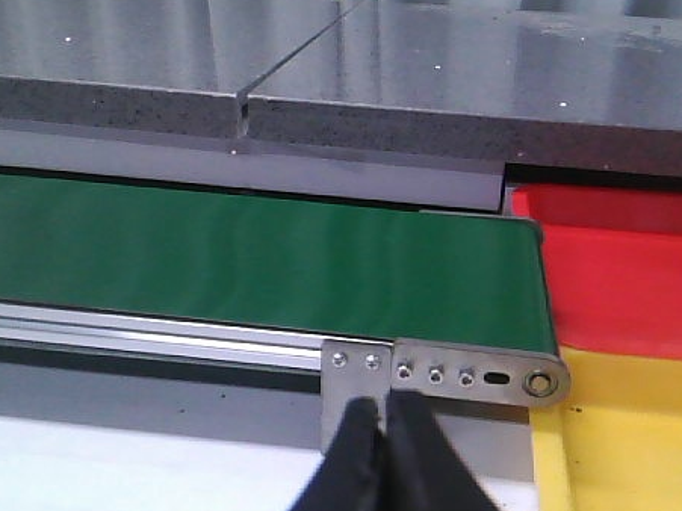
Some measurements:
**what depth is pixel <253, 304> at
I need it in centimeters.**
36.9 cm

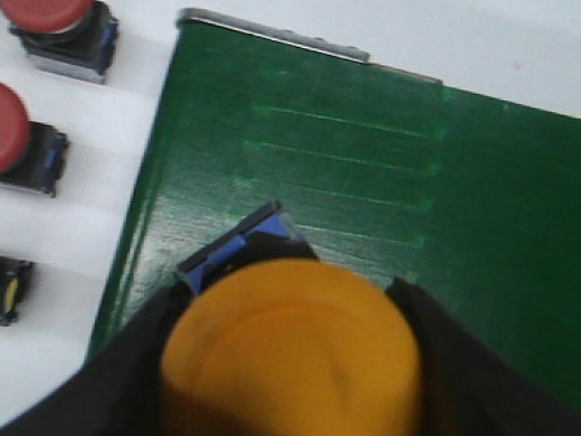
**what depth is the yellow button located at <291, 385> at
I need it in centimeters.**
9.2 cm

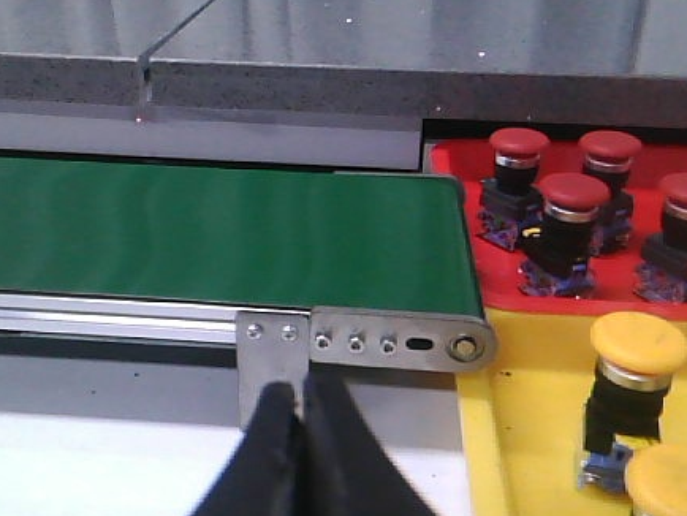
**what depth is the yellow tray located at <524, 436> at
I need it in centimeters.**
38.0 cm

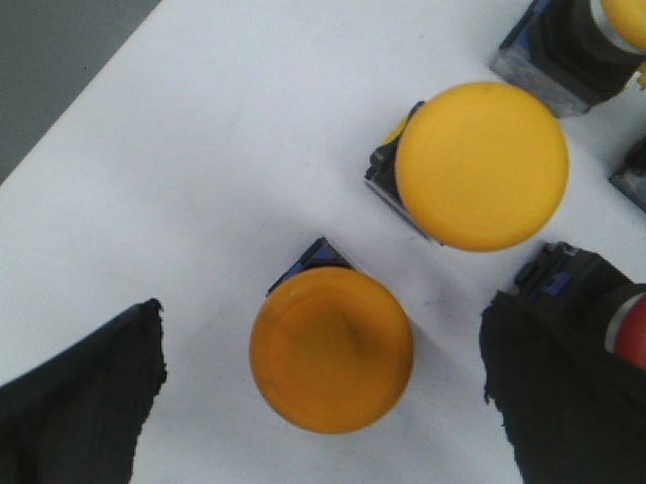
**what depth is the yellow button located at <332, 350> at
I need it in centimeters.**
11.3 cm

